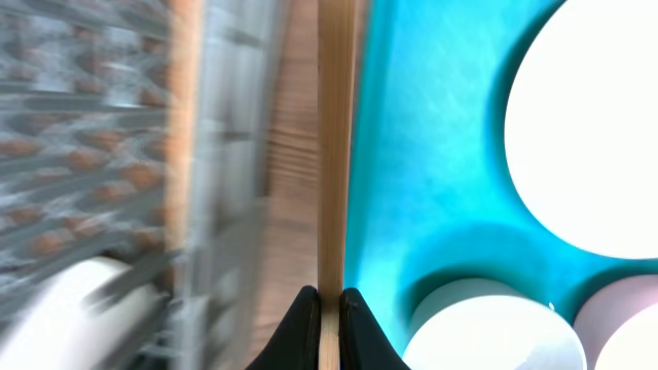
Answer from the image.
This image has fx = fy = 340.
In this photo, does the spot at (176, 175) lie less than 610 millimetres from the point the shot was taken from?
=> Yes.
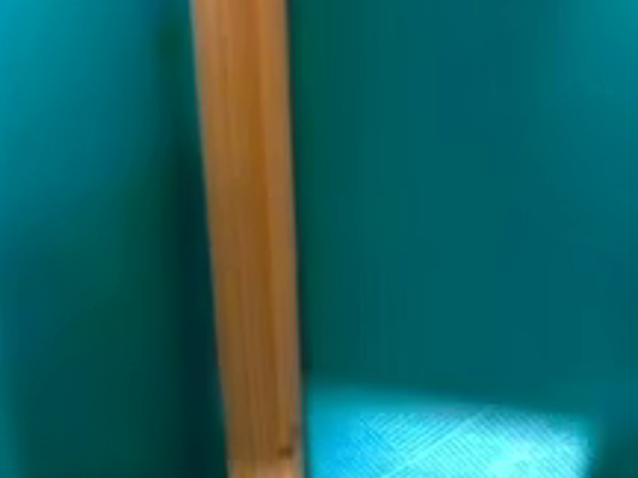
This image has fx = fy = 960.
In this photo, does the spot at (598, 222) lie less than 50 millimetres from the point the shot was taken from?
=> No.
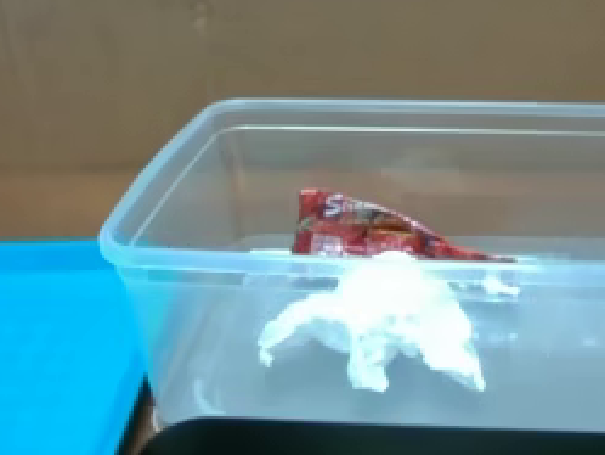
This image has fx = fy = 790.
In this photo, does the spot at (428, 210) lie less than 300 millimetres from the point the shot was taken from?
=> No.
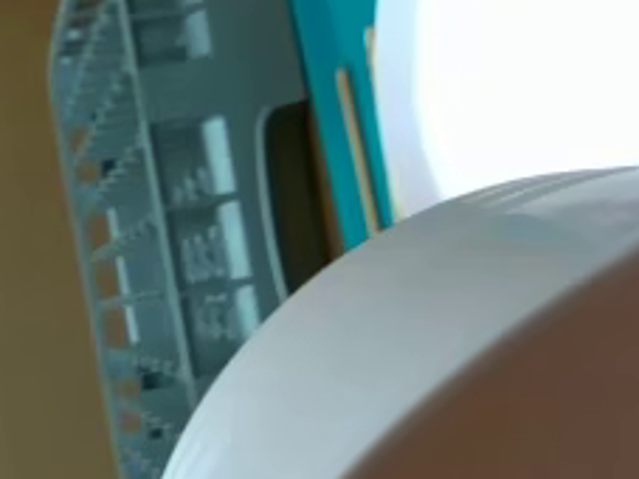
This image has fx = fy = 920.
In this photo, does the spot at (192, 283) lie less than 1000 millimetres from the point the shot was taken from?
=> Yes.
